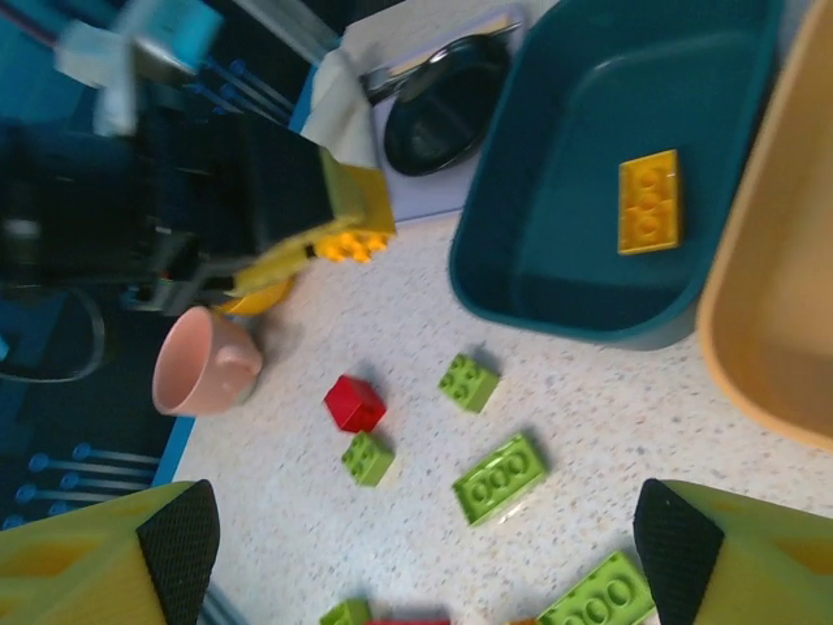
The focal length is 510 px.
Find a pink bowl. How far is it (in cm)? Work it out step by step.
Position in the image: (208, 369)
Opposite edges: (184, 416), (229, 320)
Size in pixels = √((229 − 184)² + (416 − 320)²) = 106 px
Real size ≈ 10.7 cm
Depth = focal length × real size / size in pixels = 510 × 10.7 / 106 = 51.5 cm
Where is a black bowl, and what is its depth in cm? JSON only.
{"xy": [440, 111], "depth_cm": 48.7}
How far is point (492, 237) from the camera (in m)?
0.371
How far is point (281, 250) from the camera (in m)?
0.212
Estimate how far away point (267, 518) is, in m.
0.485
